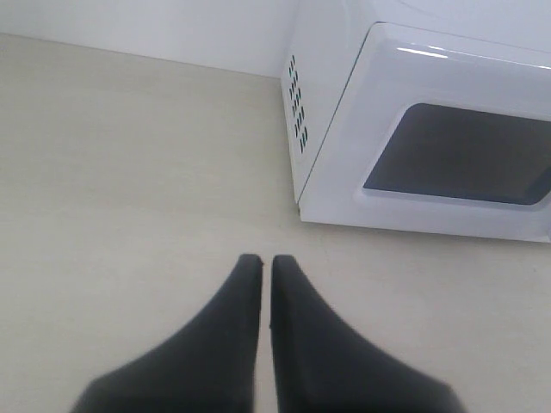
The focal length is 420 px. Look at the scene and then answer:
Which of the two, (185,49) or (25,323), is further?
(185,49)

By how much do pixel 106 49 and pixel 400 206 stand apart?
19.54 inches

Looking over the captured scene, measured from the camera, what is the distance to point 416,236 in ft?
1.767

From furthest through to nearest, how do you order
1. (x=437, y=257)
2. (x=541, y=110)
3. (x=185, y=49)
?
(x=185, y=49) → (x=437, y=257) → (x=541, y=110)

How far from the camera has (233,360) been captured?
2.53 inches

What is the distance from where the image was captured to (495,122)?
0.399 metres

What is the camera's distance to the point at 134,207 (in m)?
0.478

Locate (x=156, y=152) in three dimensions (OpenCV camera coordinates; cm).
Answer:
(-15.0, -4.4, 54.1)

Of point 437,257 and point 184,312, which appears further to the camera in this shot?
point 437,257

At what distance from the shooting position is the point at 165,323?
0.399 m

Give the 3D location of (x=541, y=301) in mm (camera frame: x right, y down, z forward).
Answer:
(318, 136, 510)

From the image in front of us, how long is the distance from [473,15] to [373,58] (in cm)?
13.0

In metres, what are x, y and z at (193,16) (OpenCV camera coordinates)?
(-0.117, -0.247, 0.619)

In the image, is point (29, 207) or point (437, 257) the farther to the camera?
point (437, 257)

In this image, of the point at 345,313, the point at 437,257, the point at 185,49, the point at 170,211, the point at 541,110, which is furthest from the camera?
the point at 185,49

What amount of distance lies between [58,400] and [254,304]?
0.336 metres

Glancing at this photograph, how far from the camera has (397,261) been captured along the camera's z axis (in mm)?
504

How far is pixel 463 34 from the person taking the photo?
36.4 centimetres

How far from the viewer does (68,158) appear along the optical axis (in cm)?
50.4

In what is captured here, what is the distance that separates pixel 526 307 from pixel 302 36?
43.1cm

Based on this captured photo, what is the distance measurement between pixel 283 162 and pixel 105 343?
311 millimetres

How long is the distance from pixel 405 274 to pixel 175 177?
0.297 meters

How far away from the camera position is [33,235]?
431mm
